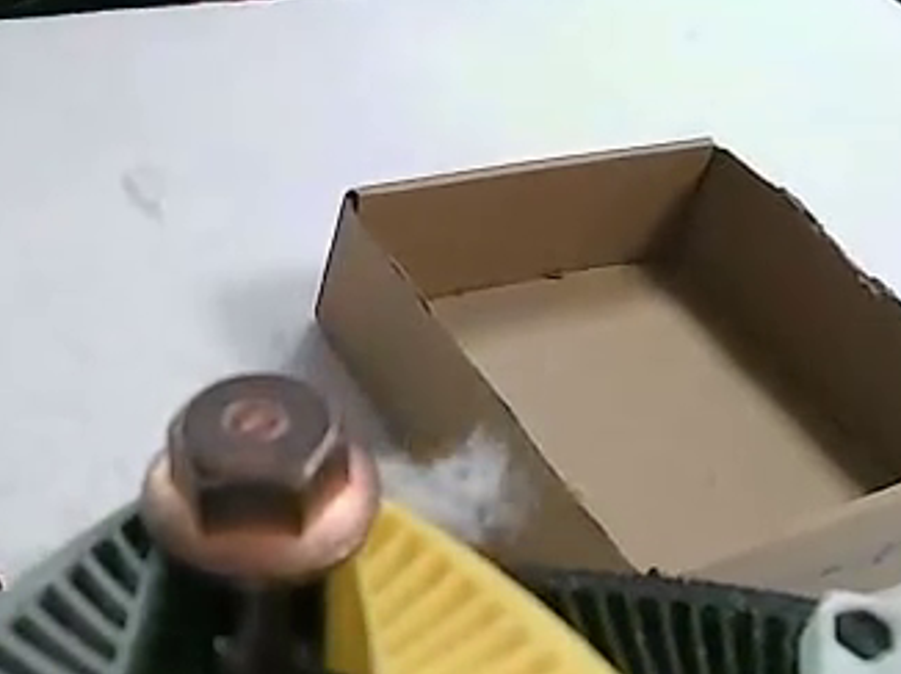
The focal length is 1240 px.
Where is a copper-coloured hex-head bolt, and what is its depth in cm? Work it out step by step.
Location: (258, 498)
Endpoints: (170, 438), (368, 531)
Apparent size = sqrt((368 - 170)^2 + (531 - 438)^2) = 219 px
Physical size: about 1.8 cm
Depth = focal length * physical size / apparent size = 1240 * 1.8 / 219 = 10.2 cm
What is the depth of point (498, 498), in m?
0.314
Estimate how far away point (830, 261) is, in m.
0.396
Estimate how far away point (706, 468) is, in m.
0.366
